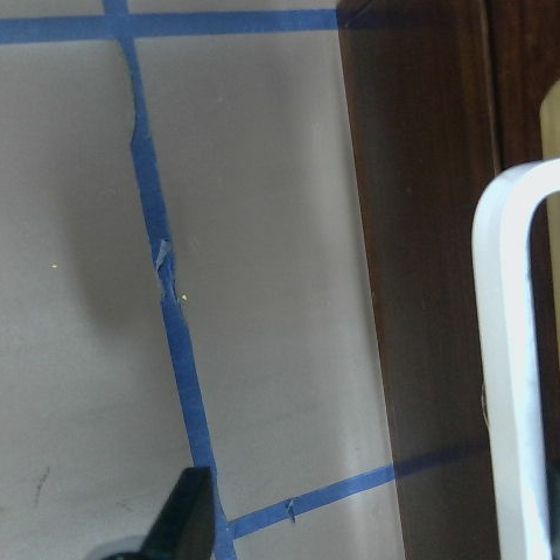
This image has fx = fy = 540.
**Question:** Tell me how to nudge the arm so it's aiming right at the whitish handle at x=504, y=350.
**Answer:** 3.2 cm right and 4.2 cm up.

